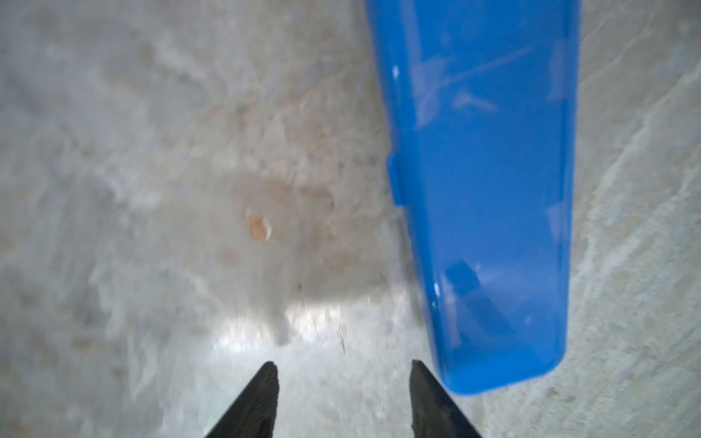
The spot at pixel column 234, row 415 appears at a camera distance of 6.8cm.
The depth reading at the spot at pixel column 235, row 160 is 8.3cm.
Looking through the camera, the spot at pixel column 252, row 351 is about 10.6cm away.
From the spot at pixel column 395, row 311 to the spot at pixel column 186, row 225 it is 8.8cm.
